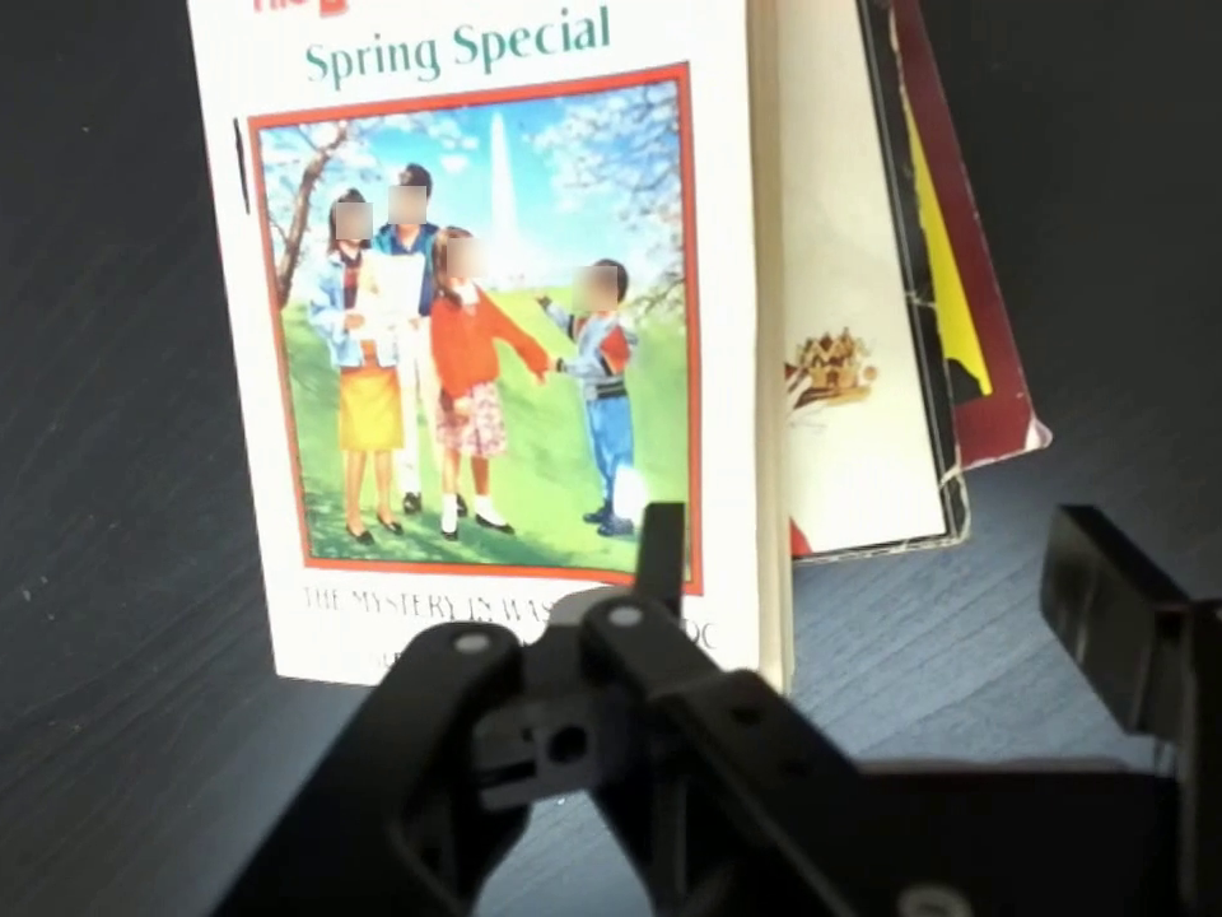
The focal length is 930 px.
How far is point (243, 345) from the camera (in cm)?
25.3
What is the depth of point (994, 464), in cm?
24.6
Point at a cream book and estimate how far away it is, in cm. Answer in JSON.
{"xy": [502, 263], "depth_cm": 23.3}
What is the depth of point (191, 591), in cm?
27.3
